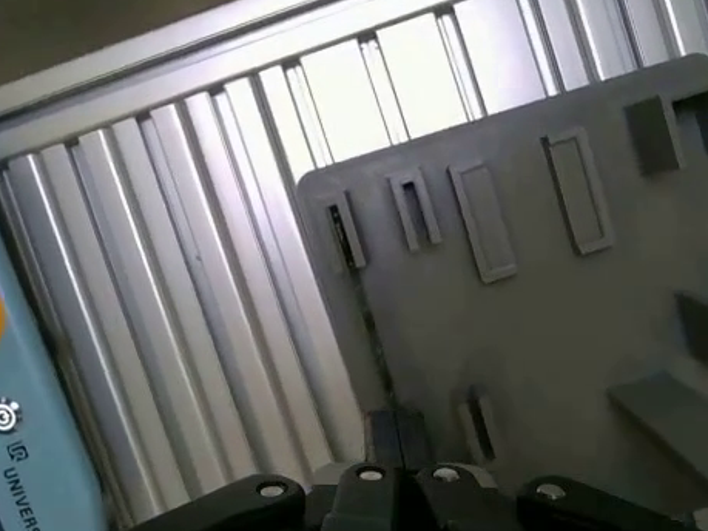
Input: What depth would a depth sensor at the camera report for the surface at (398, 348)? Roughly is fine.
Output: 303 millimetres
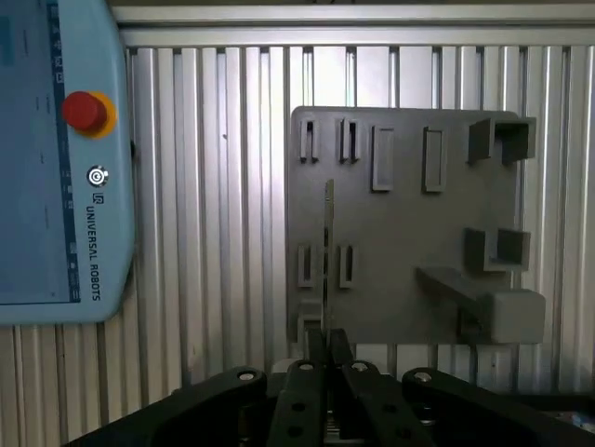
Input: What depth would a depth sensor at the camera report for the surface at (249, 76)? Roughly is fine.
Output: 336 millimetres
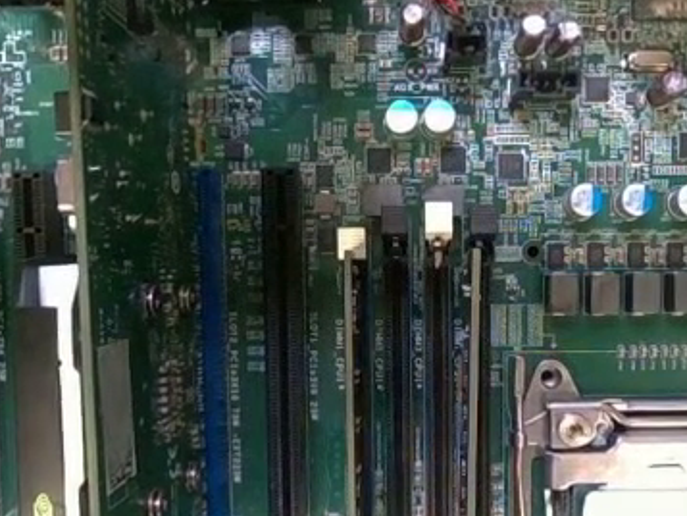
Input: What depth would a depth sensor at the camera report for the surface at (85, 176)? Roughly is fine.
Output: 129 millimetres
